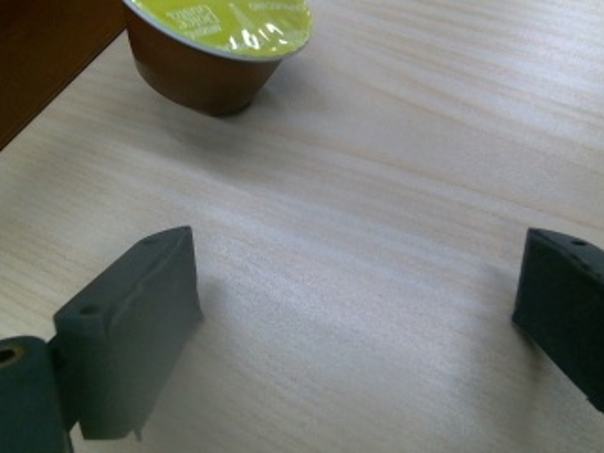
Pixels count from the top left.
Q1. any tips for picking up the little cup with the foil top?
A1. Grip its sides gently, don't puncture the foil.

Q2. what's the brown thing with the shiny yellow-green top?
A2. It looks like a coffee capsule with a foil lid.

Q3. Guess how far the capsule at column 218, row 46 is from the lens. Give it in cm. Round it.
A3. About 10 centimeters.

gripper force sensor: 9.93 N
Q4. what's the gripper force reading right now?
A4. The gripper force reads 9.93 N.

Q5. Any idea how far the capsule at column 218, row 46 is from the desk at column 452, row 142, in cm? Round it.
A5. About 7 centimeters.

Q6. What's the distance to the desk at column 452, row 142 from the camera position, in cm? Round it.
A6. About 12 centimeters.

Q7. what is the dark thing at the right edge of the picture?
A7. It's one of the gripper's fingers.

